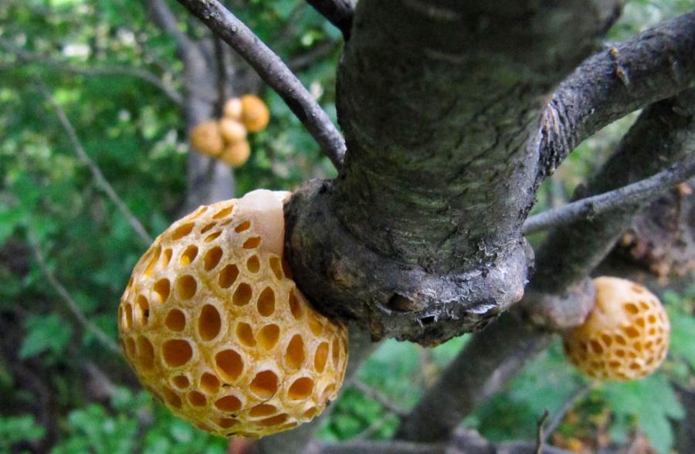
What's the minimum gripper opening that fits around the thin twig located at (95, 167) (m)?
Answer:
0.004 m
